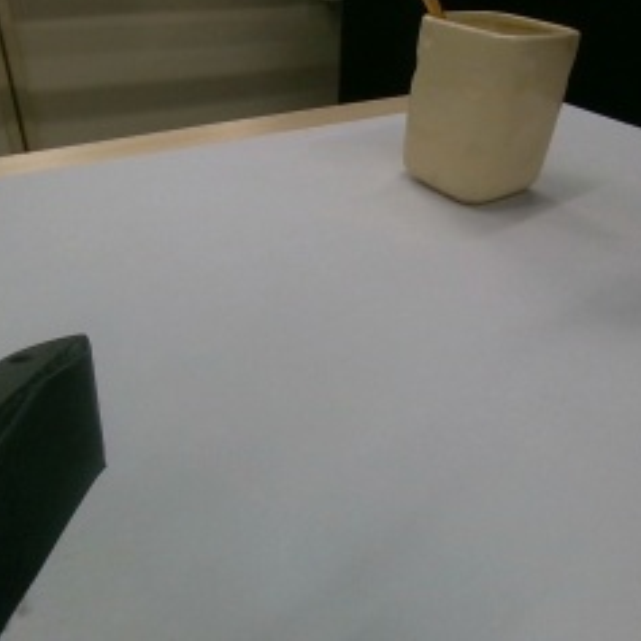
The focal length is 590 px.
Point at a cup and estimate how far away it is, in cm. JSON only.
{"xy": [496, 58], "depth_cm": 34.9}
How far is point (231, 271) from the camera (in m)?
0.319
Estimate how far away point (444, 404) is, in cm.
24.5
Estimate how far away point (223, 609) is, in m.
0.169
